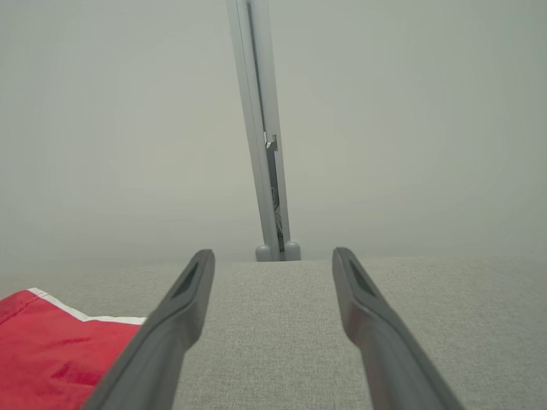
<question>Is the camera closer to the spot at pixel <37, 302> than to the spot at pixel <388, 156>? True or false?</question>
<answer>true</answer>
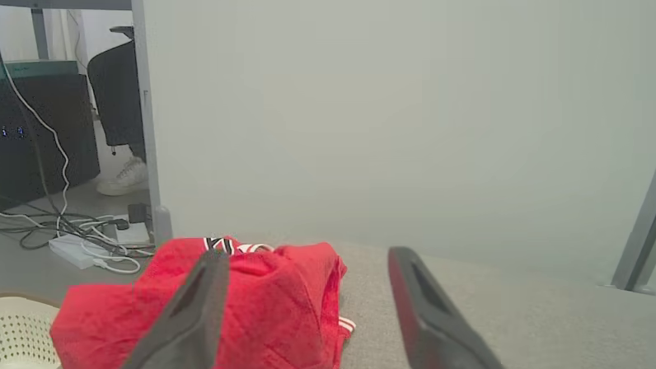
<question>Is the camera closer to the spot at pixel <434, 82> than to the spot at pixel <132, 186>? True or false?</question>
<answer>true</answer>
